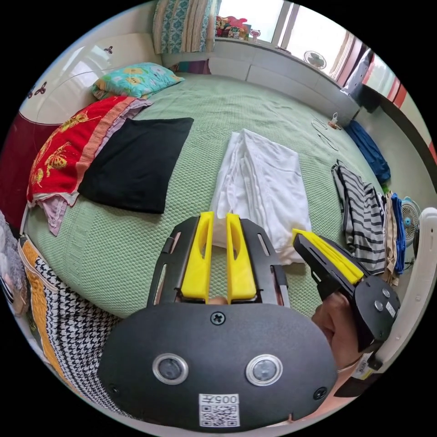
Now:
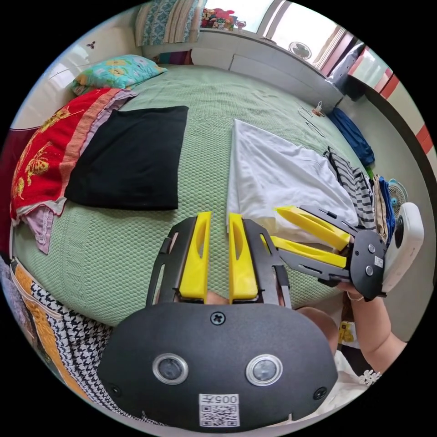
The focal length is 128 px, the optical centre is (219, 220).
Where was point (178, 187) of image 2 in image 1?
[167, 194]
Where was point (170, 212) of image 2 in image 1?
[157, 215]
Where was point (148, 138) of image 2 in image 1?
[151, 148]
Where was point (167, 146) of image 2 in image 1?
[165, 157]
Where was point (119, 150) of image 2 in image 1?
[125, 157]
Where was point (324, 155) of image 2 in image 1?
[333, 169]
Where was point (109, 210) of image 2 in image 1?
[112, 208]
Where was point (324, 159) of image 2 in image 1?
[330, 172]
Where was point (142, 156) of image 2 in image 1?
[143, 164]
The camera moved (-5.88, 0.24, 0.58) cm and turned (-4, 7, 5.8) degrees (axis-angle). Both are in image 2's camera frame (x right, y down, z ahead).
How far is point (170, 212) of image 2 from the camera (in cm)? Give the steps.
Match in image 1: (157, 215)
Lens distortion: too large to triangulate
Estimated depth: about 19.0 cm
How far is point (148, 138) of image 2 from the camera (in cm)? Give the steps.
Match in image 1: (151, 148)
Lens distortion: too large to triangulate
Estimated depth: about 21.1 cm
